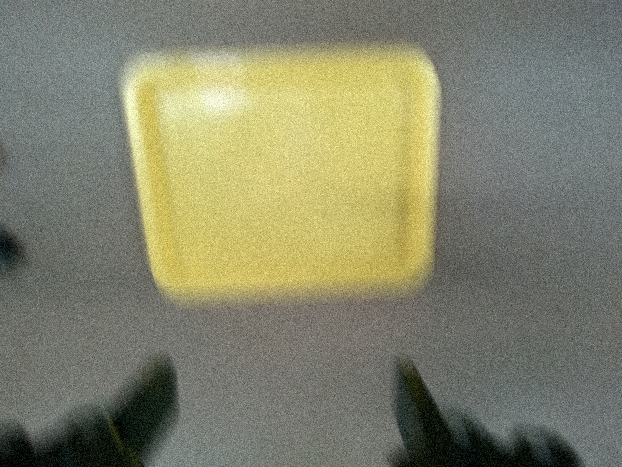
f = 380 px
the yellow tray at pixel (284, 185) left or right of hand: left
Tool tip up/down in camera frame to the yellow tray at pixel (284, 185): up
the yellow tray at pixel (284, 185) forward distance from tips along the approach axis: 297 millimeters
